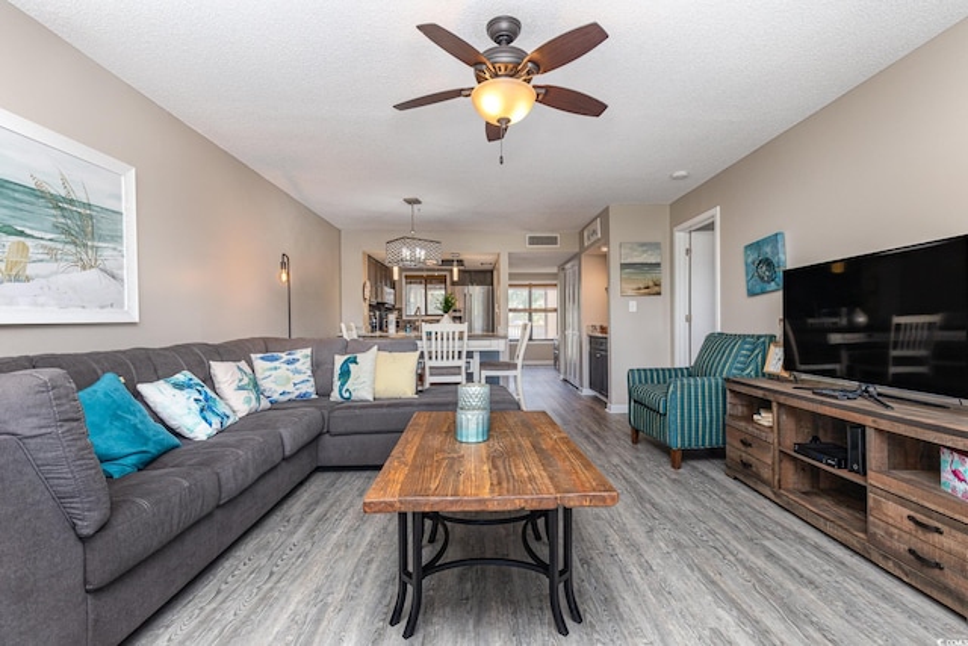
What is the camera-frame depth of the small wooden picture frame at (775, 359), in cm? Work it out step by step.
Edges: (773, 341), (780, 377)
Physical size across the view ≈ 26.1 cm
Size in pixels = √((780 − 773)² + (377 − 341)²) = 37 px
Focal length ≈ 450 px
Distance from the camera = focal length × physical size ÷ size in pixels = 450 × 26.1 ÷ 37 = 317.4 cm
